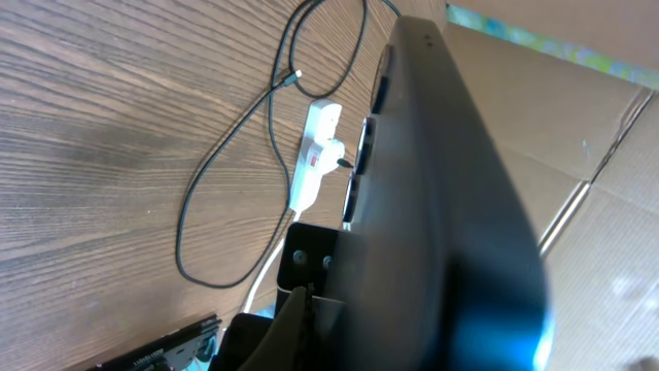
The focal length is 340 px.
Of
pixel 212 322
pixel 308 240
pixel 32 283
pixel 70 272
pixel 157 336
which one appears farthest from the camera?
pixel 212 322

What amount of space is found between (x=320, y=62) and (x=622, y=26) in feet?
1.692

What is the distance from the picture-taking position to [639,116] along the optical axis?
640 millimetres

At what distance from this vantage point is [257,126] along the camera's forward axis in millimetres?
437

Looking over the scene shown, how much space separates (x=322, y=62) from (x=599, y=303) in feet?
2.385

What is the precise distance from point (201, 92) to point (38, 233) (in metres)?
0.186

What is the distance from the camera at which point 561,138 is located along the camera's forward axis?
0.702 meters

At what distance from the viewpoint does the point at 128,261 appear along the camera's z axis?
371 mm

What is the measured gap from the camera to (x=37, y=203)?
26.4 centimetres

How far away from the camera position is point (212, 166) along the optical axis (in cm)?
40.6

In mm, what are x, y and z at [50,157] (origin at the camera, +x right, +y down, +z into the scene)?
(-216, -22, 256)

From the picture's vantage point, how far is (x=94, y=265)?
13.25 inches

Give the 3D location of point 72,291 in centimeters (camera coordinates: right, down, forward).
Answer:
(-25.8, 10.5, 33.0)

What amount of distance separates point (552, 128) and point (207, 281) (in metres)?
0.746

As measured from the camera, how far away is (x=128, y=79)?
0.901 feet

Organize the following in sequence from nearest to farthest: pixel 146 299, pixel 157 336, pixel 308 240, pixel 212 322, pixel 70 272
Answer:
pixel 308 240 < pixel 70 272 < pixel 146 299 < pixel 157 336 < pixel 212 322

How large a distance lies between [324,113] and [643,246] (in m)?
0.669

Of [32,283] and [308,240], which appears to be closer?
[308,240]

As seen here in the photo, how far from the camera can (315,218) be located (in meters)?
0.755

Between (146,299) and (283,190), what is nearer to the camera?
(146,299)

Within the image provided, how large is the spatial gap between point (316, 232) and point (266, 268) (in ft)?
1.601

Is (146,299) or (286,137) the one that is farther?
(286,137)

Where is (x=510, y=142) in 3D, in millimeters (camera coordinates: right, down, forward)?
(405, -98, 750)
